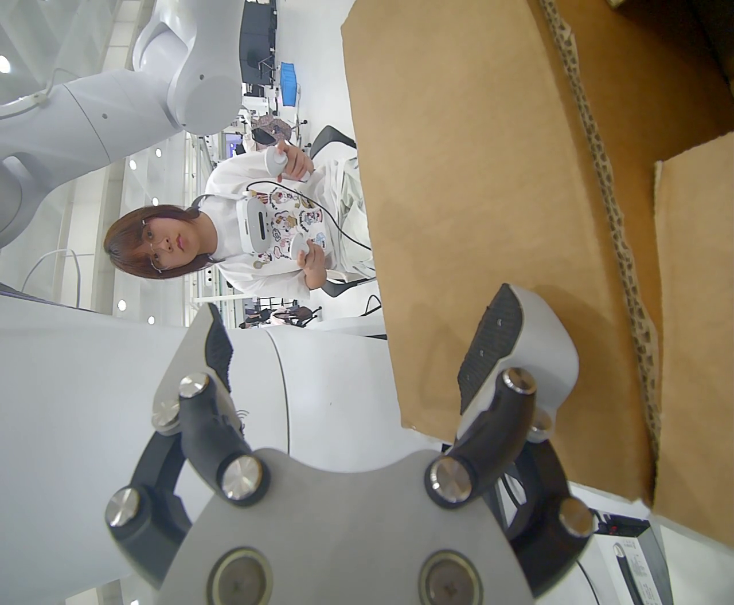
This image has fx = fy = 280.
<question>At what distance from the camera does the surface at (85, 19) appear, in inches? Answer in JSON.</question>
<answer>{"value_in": 146.7}</answer>
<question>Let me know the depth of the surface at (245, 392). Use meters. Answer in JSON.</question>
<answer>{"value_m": 0.244}</answer>
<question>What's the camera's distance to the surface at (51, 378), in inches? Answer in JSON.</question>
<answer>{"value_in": 7.0}</answer>
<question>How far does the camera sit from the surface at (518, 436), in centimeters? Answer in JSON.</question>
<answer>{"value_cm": 6.2}</answer>
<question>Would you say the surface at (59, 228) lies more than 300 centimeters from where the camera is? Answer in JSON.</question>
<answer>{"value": true}</answer>
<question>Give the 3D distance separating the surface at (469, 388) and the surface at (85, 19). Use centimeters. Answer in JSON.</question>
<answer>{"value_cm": 706.8}</answer>
